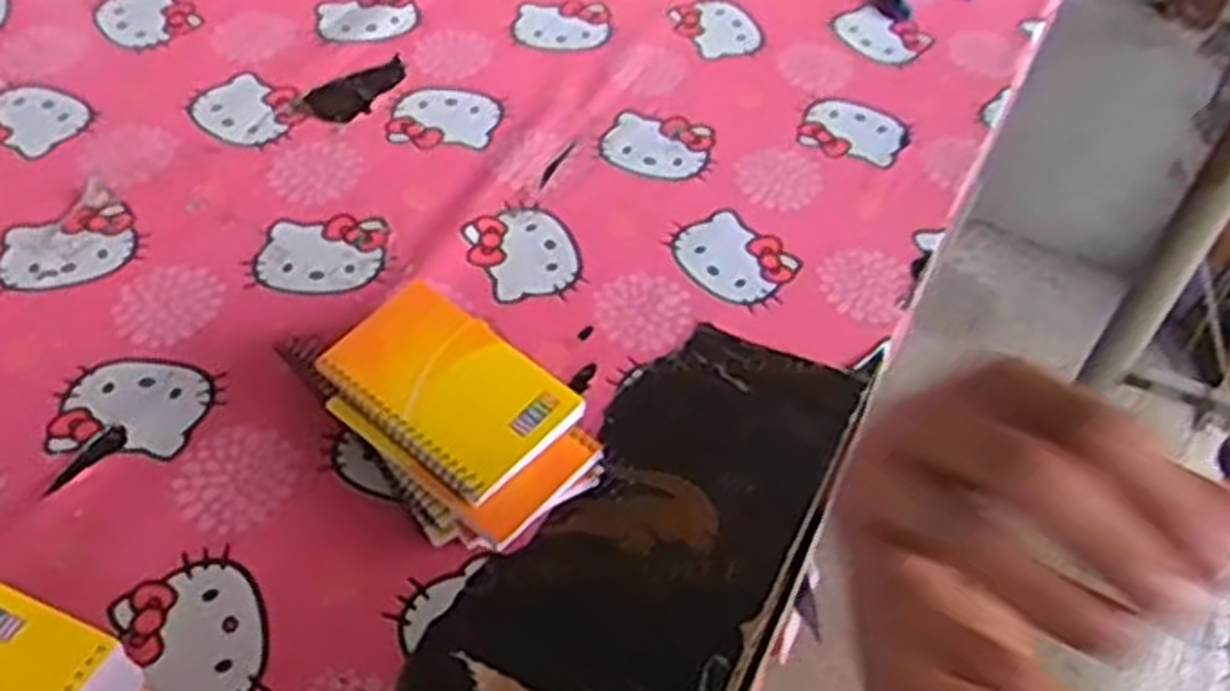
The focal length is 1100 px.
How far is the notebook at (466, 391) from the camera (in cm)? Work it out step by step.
Edges: (363, 319), (532, 461)
True size ≈ 11.9 cm
Size in pixels = √((532 − 363)² + (461 − 319)²) = 221 px
Distance = focal length × true size ÷ size in pixels = 1100 × 11.9 ÷ 221 = 59.2 cm
